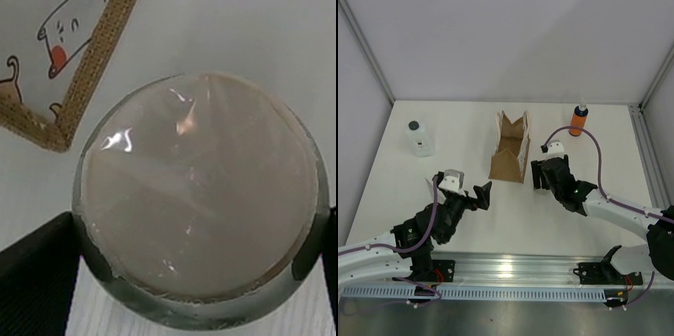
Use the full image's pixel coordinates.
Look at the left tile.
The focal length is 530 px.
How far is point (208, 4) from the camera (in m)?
0.274
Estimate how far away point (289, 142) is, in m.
0.133
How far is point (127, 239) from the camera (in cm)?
12.9
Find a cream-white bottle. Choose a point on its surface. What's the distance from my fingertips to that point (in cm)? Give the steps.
Where the fingertips would meet: pixel (202, 222), depth ≈ 14.9 cm
Cream-white bottle: pixel (199, 189), depth ≈ 13.1 cm
Forward = object depth − fingertip depth = 13.1 − 14.9 = -1.8 cm
Right of the fingertips ≈ -0.1 cm
Down from the fingertips ≈ -1.0 cm
Distance = √(forward² + right² + down²) = √((-1.8)² + (-0.1)² + (-1.0)²) = 2.1 cm
